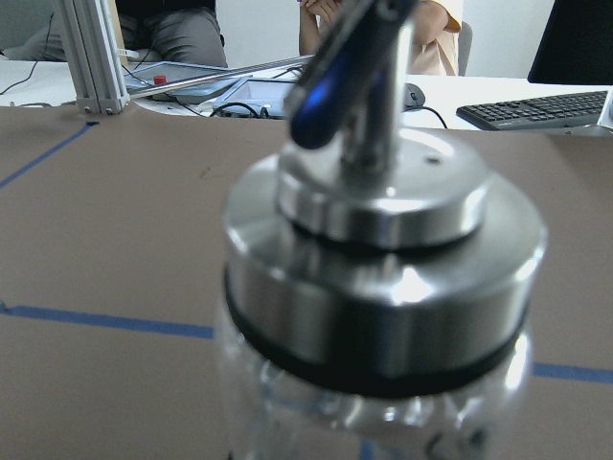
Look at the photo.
Operator: Estimate the camera's range to the surface at [390, 81]. (in centimeters) Just the number.
Robot: 17.4
Operator: Work out how far the surface at [390, 81] is from the surface at [232, 97]. (in centimeters) Just the number.
Robot: 83.9
Operator: How far does the surface at [414, 303] lie from the point of view of this shot, in centimeters? Just the number.
Robot: 17.8
Operator: Tell me how far into the scene the surface at [262, 241] sits, measured from the camera. (in centimeters) Just the number.
Robot: 20.7
Operator: Where along the depth axis is the surface at [33, 135], counting from the camera, in centimeters? Just the number.
Robot: 57.5
